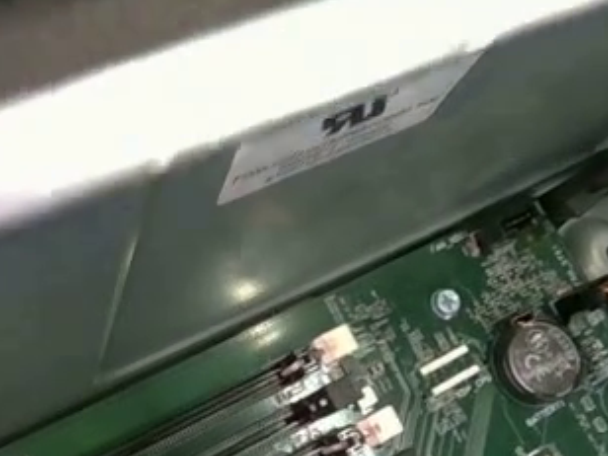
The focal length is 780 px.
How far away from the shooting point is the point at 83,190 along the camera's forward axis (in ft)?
0.108

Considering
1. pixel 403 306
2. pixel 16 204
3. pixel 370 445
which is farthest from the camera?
pixel 403 306

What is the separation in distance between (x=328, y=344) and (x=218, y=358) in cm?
2.7

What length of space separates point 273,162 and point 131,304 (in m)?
0.041

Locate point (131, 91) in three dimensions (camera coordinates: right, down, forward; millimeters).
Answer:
(-8, -6, 35)

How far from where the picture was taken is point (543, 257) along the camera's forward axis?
8.73 inches

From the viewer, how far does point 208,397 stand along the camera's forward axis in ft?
0.586

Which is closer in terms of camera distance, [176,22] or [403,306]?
[176,22]

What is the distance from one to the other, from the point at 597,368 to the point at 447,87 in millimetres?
139

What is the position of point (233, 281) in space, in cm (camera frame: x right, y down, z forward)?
(-1.3, 1.0, 14.5)

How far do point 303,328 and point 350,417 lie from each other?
0.024 m

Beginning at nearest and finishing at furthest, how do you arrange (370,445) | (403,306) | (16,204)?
(16,204)
(370,445)
(403,306)

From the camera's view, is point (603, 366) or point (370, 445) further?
point (603, 366)

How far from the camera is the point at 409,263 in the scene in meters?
0.208

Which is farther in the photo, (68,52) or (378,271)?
(378,271)

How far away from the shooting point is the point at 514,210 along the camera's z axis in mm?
223

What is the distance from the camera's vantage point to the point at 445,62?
0.139ft

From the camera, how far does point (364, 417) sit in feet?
0.606

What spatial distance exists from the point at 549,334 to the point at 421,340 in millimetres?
34

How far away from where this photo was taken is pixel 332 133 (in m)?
0.094

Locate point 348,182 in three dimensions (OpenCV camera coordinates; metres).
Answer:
(0.007, -0.007, 0.120)

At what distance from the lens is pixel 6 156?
3.2 centimetres

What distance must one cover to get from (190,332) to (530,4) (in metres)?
0.136
